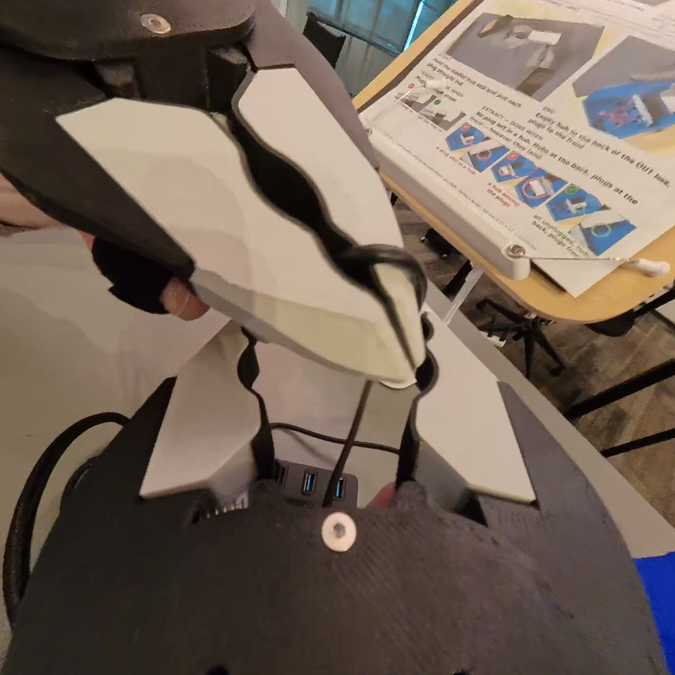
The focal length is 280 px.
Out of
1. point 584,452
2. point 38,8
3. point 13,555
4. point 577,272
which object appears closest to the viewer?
point 38,8

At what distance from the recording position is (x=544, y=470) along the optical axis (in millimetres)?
64

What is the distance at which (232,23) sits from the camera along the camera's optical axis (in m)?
0.076

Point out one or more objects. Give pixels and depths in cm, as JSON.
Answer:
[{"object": "grey table", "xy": [73, 347], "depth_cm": 24.1}]

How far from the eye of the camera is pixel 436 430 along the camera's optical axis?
73 millimetres

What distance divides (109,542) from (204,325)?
0.268 metres

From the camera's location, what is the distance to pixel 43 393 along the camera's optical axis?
8.40 inches

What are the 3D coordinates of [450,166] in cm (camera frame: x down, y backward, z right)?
(-15.6, -25.8, 10.3)

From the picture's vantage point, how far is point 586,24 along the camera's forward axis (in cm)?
25.1

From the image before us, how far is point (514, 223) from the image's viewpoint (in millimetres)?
226

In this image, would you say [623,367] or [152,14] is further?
[623,367]

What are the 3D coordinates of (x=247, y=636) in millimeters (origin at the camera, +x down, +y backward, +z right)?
(41, -39, -12)

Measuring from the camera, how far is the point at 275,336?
6.7cm

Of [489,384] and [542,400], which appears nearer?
[489,384]

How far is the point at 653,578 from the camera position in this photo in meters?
0.193

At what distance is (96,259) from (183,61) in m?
0.057

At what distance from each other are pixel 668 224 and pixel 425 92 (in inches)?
9.53
